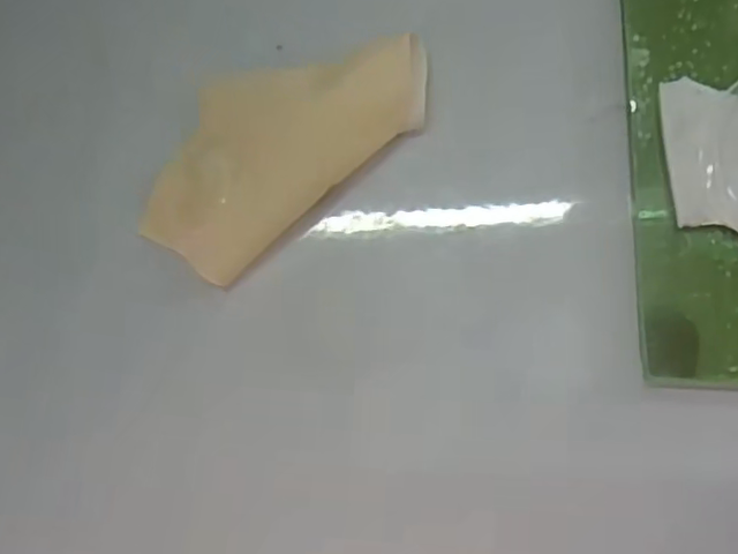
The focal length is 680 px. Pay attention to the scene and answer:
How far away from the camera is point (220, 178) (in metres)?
0.16

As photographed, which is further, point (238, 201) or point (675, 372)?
point (238, 201)

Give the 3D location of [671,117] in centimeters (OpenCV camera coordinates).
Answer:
(6.4, -3.4, 14.1)

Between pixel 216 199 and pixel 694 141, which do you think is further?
pixel 216 199

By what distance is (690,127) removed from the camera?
14.0 cm

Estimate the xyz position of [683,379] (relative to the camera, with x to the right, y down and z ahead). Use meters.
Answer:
(0.066, 0.021, 0.136)

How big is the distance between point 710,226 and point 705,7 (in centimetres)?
4.7

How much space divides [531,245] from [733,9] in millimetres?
65

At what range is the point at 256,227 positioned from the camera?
0.16 metres

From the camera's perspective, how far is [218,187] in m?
0.16

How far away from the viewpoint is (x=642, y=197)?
14.2 centimetres

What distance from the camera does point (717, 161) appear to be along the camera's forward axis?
0.448 feet

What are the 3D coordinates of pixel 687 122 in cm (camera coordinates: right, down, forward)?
(6.7, -3.2, 14.0)

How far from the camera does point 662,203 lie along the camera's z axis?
0.14m

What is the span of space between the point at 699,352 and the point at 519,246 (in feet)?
0.15

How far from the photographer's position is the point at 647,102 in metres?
0.14

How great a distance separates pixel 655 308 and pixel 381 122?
0.237ft

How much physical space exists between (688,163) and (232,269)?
0.10 m

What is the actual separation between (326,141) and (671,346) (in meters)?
0.09

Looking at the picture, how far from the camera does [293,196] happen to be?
156mm
